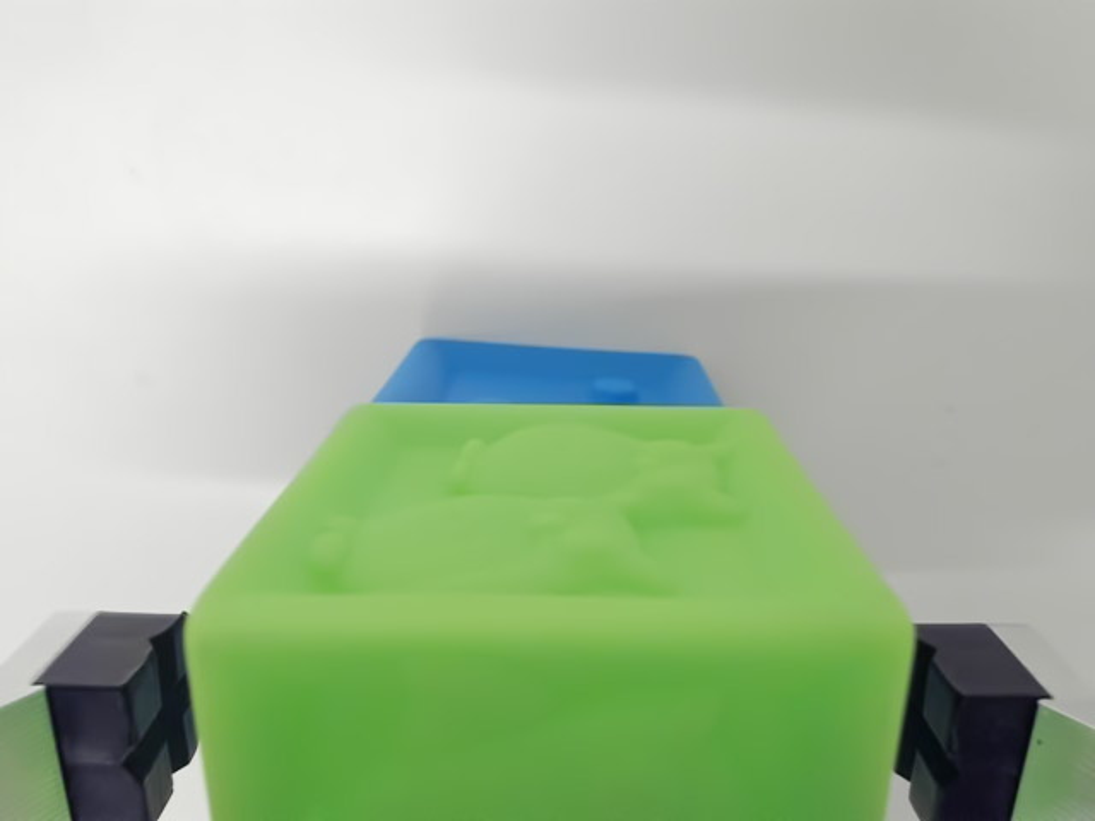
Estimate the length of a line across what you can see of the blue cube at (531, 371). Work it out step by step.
Real span ≈ 5.4 cm
Edges: (396, 370), (706, 373)
Span in pixels = √((706 − 396)² + (373 − 370)²) = 310 px
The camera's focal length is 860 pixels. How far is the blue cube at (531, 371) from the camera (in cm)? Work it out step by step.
Distance = focal length × real span ÷ span in pixels = 860 × 5.4 ÷ 310 = 15.0 cm
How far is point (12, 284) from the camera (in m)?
0.16
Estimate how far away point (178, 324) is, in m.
0.16
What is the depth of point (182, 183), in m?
0.15
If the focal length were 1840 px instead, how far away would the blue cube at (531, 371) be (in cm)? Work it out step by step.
Distance = focal length × real span ÷ span in pixels = 1840 × 5.4 ÷ 310 = 32.1 cm
